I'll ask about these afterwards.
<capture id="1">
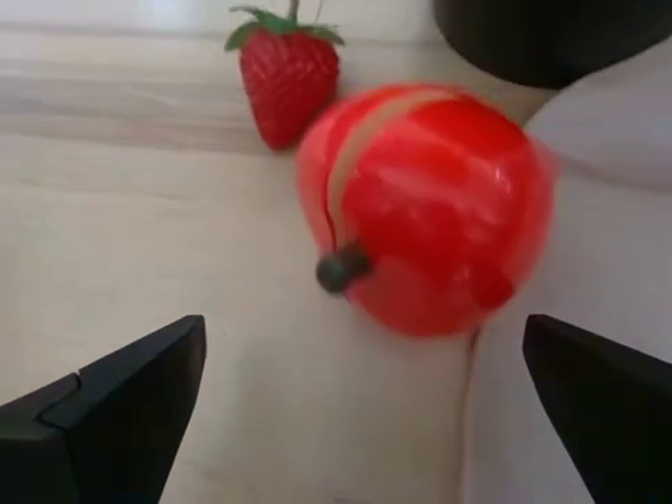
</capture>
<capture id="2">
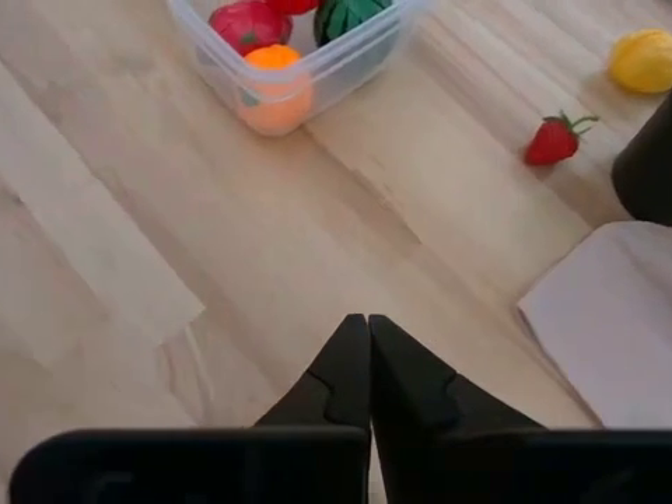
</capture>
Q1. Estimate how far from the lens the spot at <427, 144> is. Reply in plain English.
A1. The spot at <427, 144> has a depth from the camera of 350 mm.

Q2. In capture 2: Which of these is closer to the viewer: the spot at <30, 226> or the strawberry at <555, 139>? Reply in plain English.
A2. Weighing the spot at <30, 226> against the strawberry at <555, 139> for camera distance, the nearer is the spot at <30, 226>.

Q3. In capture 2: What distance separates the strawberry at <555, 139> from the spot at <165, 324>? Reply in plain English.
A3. The estimated distance from the spot at <165, 324> to the strawberry at <555, 139> is 303 mm.

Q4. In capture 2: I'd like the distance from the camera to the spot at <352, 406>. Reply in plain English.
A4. The spot at <352, 406> is at a depth of 63 mm.

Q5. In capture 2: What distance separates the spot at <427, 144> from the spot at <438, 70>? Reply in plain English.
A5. The estimated distance from the spot at <438, 70> to the spot at <427, 144> is 76 mm.

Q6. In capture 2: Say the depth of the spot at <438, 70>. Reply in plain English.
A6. The z-distance from the camera to the spot at <438, 70> is 379 mm.

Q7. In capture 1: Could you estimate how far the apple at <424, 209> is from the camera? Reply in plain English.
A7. From the look of it, the apple at <424, 209> is 86 mm from the camera.

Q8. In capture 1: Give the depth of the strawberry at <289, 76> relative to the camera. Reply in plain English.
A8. Measured from the camera, the strawberry at <289, 76> is 137 mm away.

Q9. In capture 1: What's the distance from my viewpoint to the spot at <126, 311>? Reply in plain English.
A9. The camera is separated from the spot at <126, 311> by 141 mm.

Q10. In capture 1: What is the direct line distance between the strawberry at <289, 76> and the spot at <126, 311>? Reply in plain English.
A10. Measured point to point, the strawberry at <289, 76> and the spot at <126, 311> are 88 mm apart.

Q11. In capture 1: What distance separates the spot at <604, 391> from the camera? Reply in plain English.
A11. The spot at <604, 391> has a depth from the camera of 82 mm.

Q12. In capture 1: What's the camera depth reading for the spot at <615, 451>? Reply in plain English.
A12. The spot at <615, 451> is at a depth of 80 mm.

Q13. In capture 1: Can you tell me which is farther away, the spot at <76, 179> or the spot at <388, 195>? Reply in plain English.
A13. Between the spot at <76, 179> and the spot at <388, 195>, the one lying at greater depth is the spot at <76, 179>.

